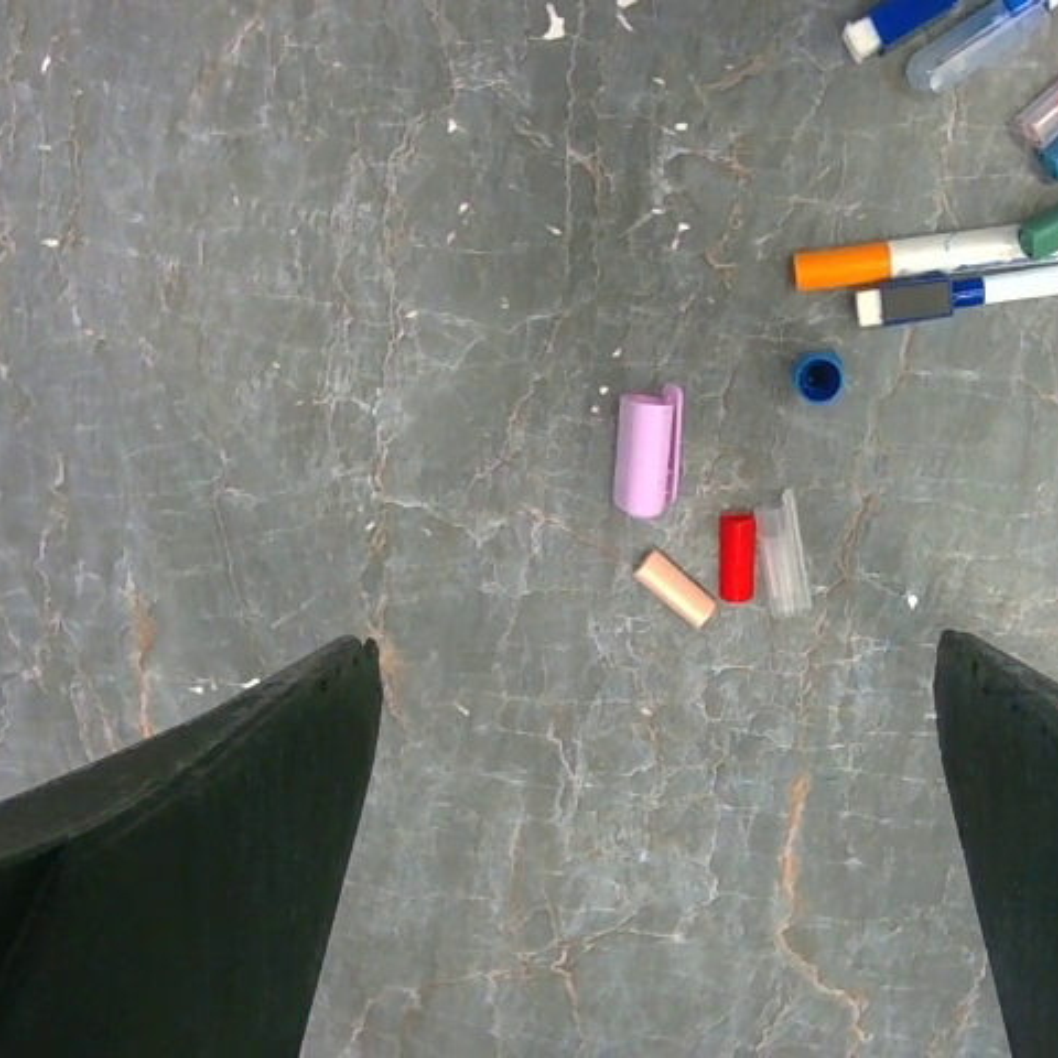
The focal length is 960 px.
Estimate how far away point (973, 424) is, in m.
0.323
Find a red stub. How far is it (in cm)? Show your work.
Pixel: (737, 556)
Edge pixels: (738, 512), (738, 602)
Apparent size = 602 - 512 = 90 px
True size ≈ 3.3 cm
Distance = focal length × true size / apparent size = 960 × 3.3 / 90 = 35.2 cm
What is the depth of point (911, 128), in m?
0.302
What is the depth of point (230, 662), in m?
0.375
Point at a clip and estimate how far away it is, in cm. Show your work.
Pixel: (649, 450)
Edge pixels: (644, 519), (652, 396)
Apparent size = √((652 - 644)² + (519 - 396)²) = 123 px
True size ≈ 4.1 cm
Distance = focal length × true size / apparent size = 960 × 4.1 / 123 = 32.0 cm
